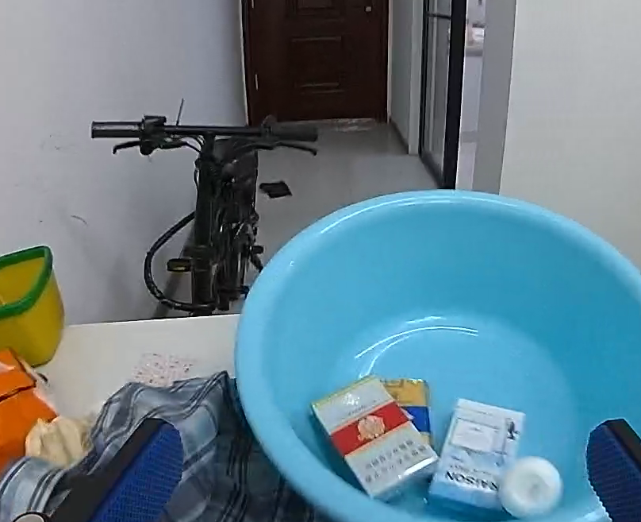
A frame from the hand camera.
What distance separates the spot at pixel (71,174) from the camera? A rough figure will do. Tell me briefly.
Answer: 1.1 meters from the camera.
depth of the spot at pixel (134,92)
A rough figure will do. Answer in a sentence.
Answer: It's roughly 1.6 meters from the lens.
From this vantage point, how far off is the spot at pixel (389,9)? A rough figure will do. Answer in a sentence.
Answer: It's roughly 3.7 meters from the lens.
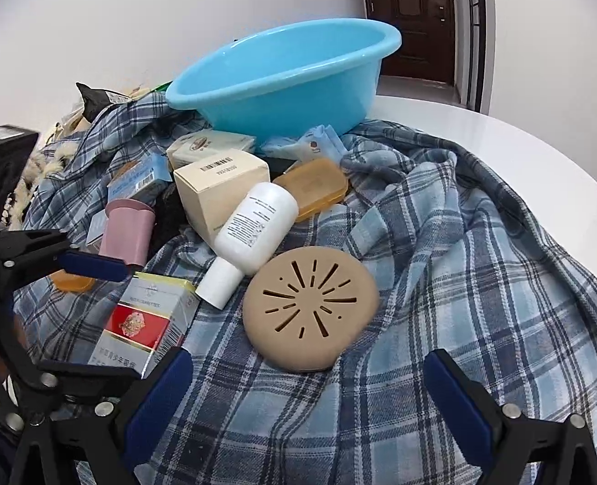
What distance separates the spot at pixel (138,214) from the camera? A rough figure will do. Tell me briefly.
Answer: 0.2 meters from the camera.
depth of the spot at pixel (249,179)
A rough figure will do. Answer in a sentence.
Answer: It's roughly 0.2 meters from the lens.
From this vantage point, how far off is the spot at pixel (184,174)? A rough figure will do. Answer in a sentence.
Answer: It's roughly 0.2 meters from the lens.
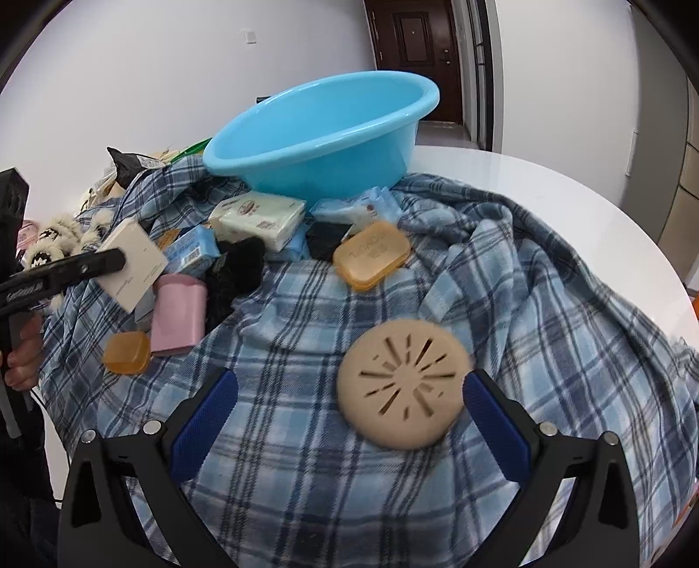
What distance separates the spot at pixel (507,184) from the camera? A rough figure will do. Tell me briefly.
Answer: 0.3 meters from the camera.
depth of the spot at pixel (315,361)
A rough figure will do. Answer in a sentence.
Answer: It's roughly 0.2 meters from the lens.
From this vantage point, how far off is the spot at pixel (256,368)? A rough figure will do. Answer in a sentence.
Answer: It's roughly 0.2 meters from the lens.
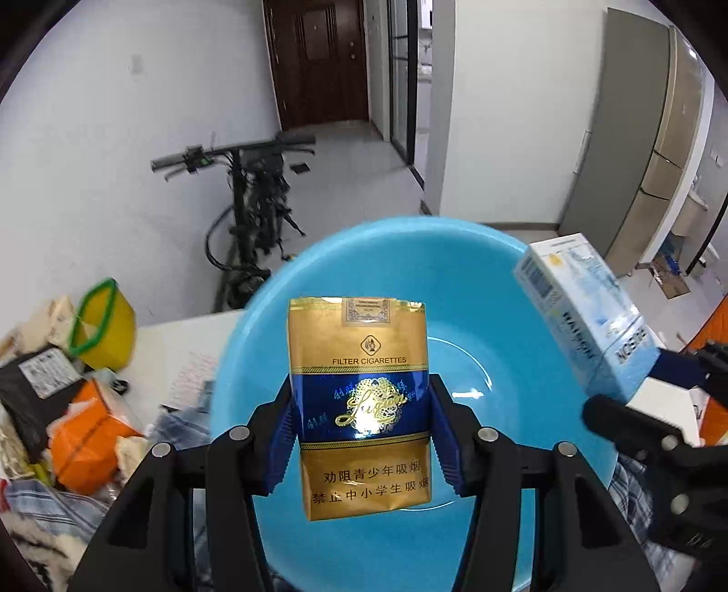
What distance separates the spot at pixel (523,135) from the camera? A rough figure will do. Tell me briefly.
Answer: 1.1 meters from the camera.
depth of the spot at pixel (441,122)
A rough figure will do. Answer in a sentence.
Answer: It's roughly 1.2 meters from the lens.
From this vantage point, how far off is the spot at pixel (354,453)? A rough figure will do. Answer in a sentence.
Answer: It's roughly 0.1 meters from the lens.
